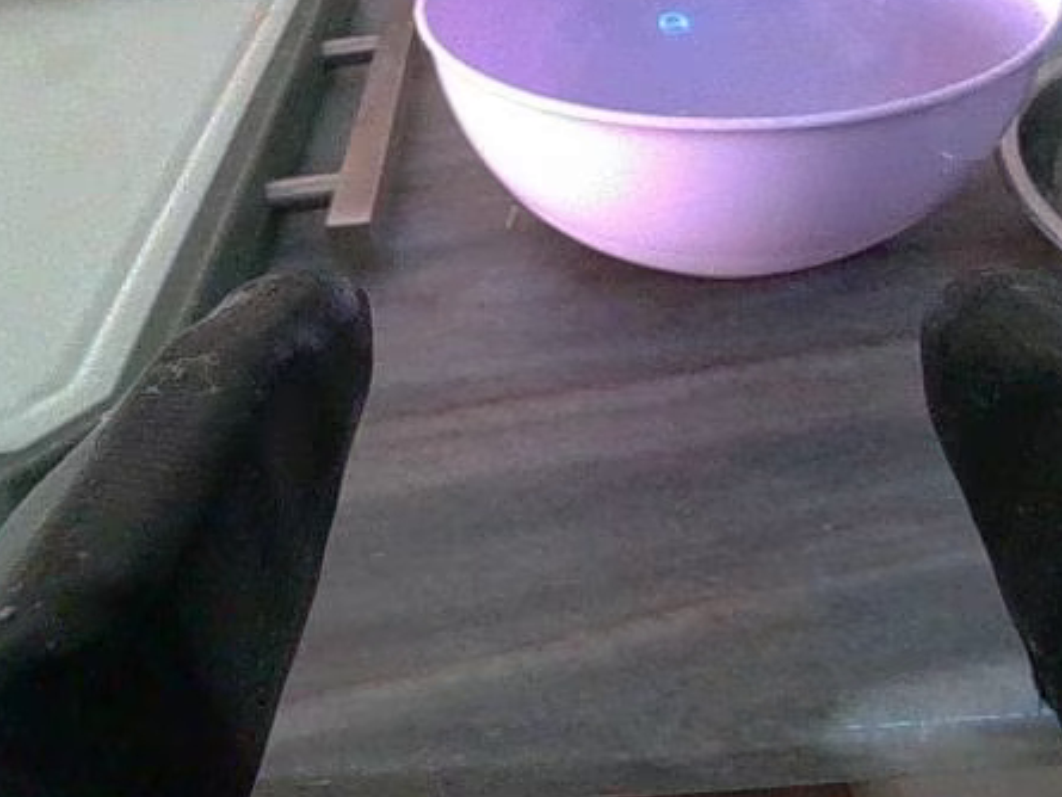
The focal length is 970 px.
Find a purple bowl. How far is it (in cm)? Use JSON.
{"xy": [736, 56], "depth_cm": 26.0}
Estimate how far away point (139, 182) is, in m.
0.241
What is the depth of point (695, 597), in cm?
16.0
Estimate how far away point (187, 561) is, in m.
0.059
